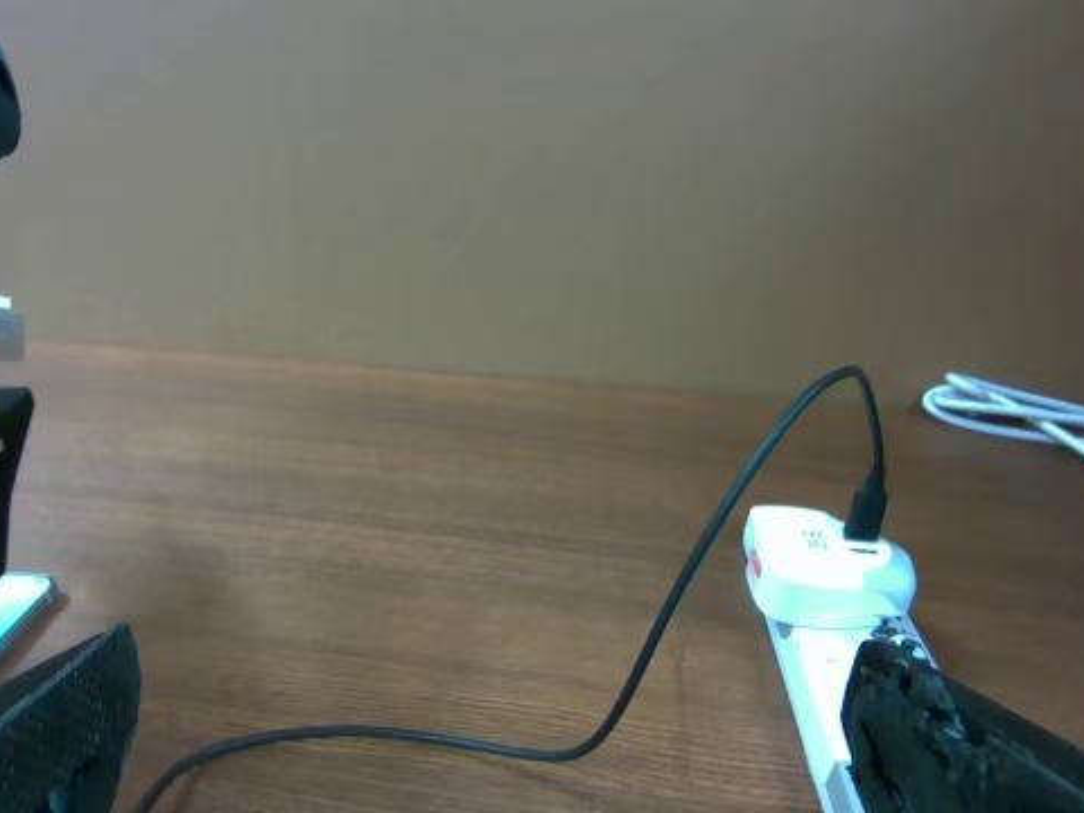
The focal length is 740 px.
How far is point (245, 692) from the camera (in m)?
0.317
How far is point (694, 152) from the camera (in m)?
0.548
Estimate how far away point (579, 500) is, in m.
0.467
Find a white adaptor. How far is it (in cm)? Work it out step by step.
Pixel: (829, 583)
Opposite edges: (780, 668), (910, 625)
Size in pixels = sqrt((910 - 780)^2 + (668 - 625)^2) = 137 px
Actual size: about 6.4 cm
Distance = focal length * actual size / size in pixels = 740 * 6.4 / 137 = 34.6 cm
